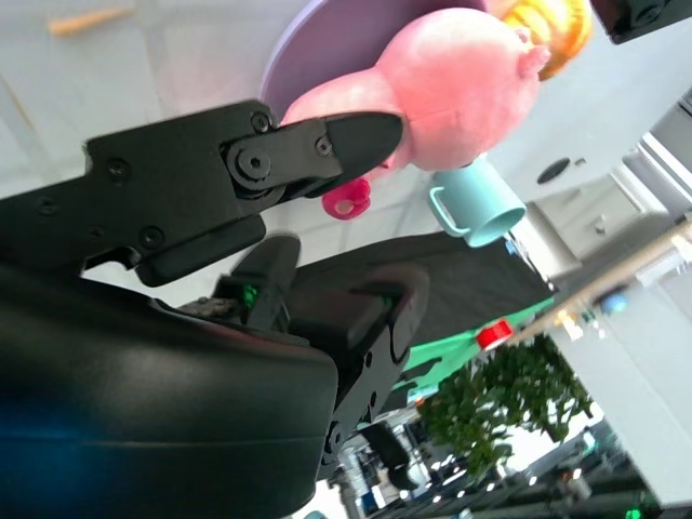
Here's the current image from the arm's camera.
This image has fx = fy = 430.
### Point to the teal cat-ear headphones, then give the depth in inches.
not visible

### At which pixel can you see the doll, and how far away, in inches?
(461, 70), 10.1 inches

